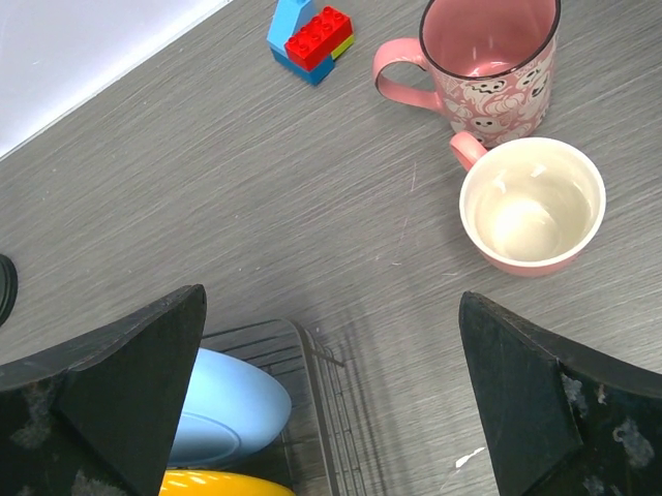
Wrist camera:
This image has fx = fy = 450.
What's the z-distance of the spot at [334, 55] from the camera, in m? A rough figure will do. 0.46
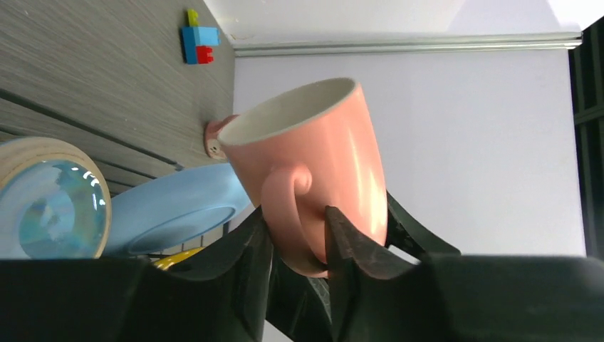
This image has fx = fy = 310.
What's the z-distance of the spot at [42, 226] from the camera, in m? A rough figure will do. 0.14
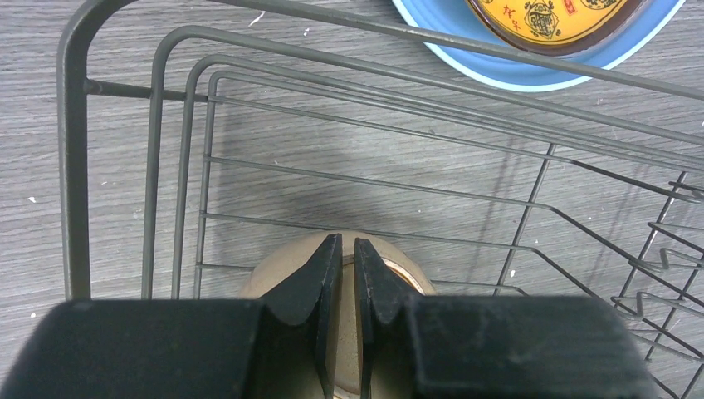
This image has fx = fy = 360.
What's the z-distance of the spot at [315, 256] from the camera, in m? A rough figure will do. 0.12
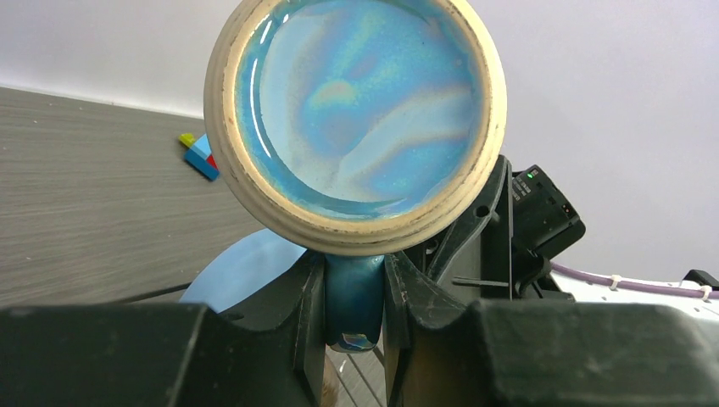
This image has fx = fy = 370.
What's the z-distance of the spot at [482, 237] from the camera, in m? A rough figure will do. 0.22
